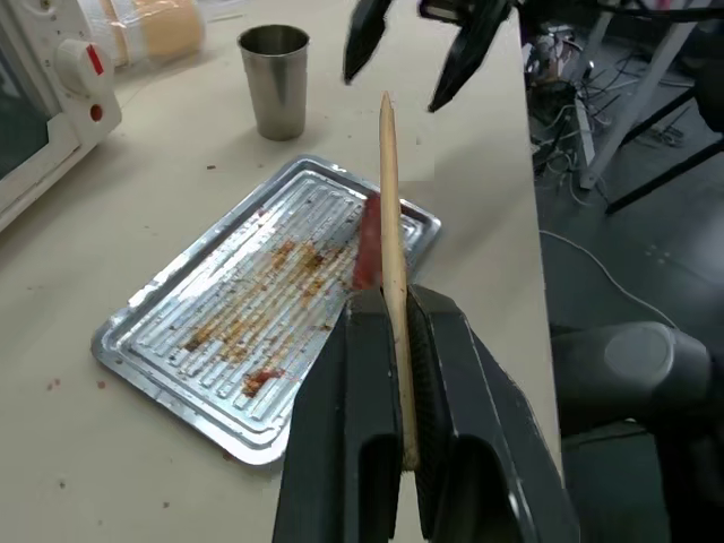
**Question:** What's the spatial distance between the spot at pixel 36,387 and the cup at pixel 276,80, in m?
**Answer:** about 0.274 metres

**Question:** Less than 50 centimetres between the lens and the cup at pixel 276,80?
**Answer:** yes

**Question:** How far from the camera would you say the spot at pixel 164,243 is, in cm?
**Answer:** about 31.9 centimetres

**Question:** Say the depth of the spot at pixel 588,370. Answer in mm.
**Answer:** about 415 millimetres

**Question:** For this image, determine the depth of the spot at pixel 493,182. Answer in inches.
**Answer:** about 14.5 inches

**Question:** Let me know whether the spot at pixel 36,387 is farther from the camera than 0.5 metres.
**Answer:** no

